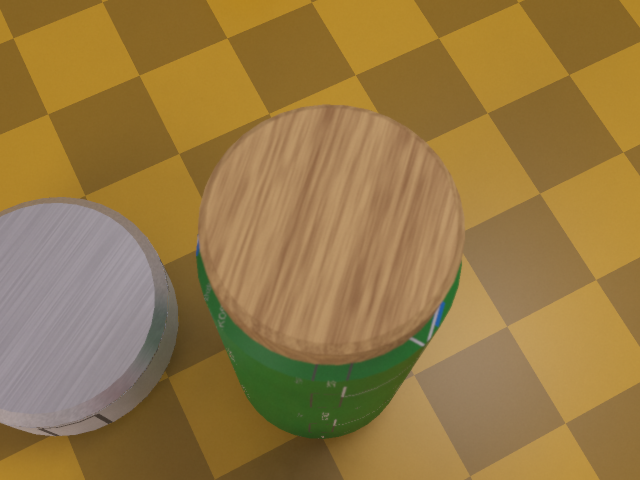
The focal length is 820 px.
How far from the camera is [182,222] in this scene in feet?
1.114

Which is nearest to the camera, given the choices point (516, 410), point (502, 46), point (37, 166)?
point (516, 410)

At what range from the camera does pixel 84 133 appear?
0.352 metres

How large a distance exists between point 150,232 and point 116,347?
6.6cm

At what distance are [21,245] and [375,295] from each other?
0.561 feet

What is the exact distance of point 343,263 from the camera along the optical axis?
0.587 feet

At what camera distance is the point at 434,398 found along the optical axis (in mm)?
317

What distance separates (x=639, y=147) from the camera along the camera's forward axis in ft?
1.165

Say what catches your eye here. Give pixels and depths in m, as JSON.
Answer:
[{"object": "jar", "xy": [328, 262], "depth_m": 0.179}]

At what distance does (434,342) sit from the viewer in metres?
0.325

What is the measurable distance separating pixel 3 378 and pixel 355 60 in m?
0.197

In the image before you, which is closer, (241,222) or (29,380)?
(241,222)

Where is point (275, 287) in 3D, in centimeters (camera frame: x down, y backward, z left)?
(1.0, -17.7, 1.0)

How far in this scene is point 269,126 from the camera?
0.190m

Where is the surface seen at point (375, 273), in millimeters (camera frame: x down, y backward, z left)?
(7, -178, -12)

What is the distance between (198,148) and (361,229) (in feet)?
0.602

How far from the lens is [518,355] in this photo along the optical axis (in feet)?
1.062

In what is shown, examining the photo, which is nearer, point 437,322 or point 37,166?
point 437,322
